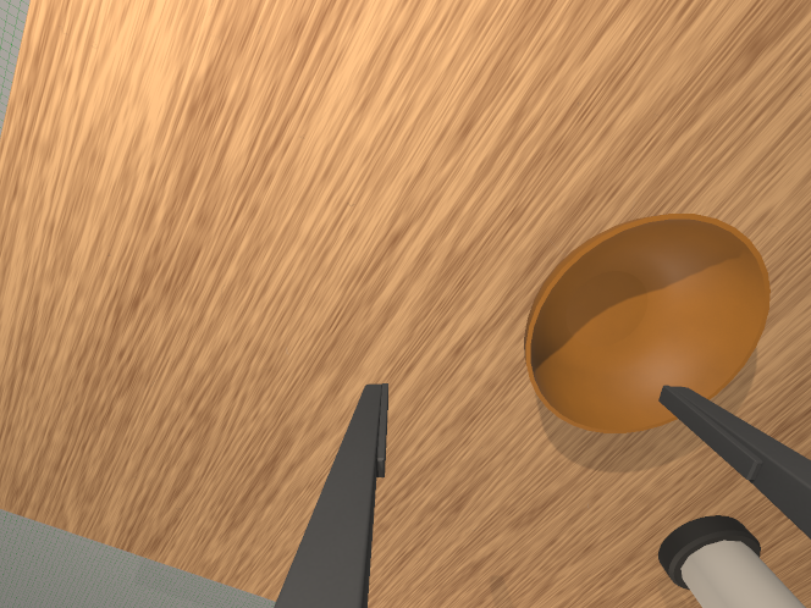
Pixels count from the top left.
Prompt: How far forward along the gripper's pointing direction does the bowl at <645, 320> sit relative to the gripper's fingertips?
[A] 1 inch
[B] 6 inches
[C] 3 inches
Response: B

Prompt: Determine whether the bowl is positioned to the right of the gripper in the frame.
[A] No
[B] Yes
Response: B

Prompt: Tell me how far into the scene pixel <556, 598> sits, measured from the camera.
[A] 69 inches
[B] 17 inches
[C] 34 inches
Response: B

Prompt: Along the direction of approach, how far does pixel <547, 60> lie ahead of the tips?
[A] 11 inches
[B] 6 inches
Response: B

